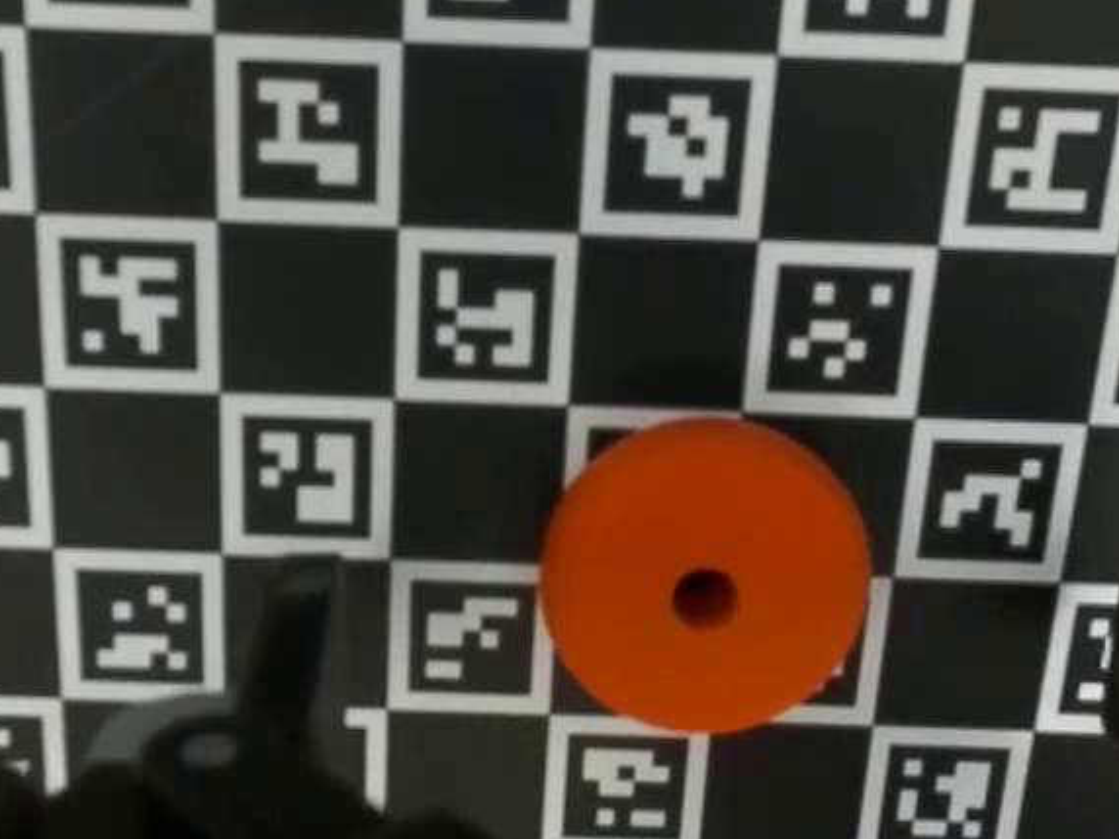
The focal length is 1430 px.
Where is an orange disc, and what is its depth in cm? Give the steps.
Location: (664, 519)
Opposite edges: (540, 575), (871, 575)
Apparent span = 871 - 540 = 331 px
Real span ≈ 3.7 cm
Depth = focal length * real span / apparent span = 1430 * 3.7 / 331 = 16.0 cm
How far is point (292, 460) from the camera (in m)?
0.165
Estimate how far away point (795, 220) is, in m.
0.157
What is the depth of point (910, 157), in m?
0.155
